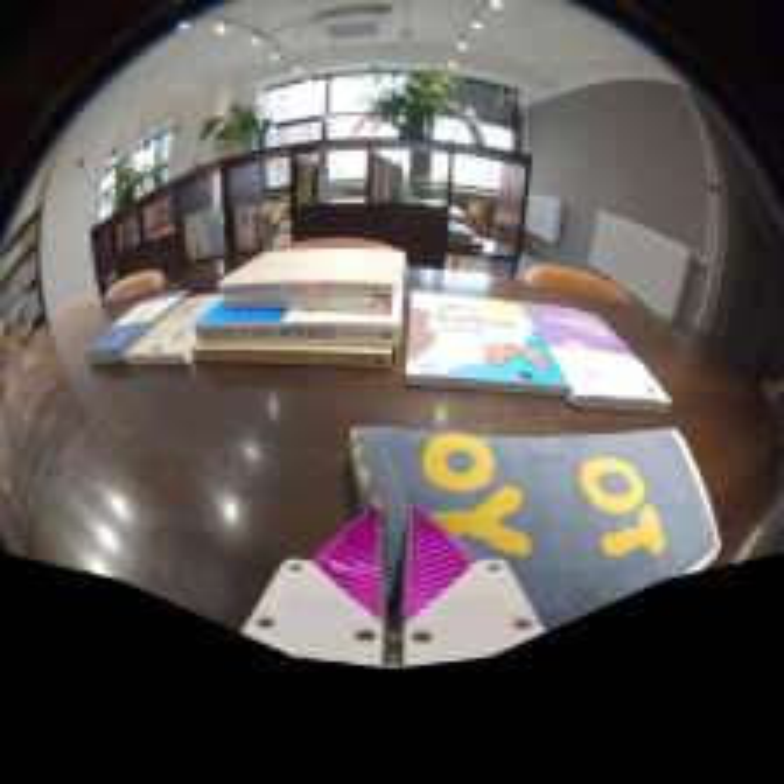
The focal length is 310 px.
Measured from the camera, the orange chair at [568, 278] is 67.8 centimetres away.
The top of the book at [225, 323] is 5.2 centimetres above the table.
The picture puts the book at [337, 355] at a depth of 33.0 centimetres.
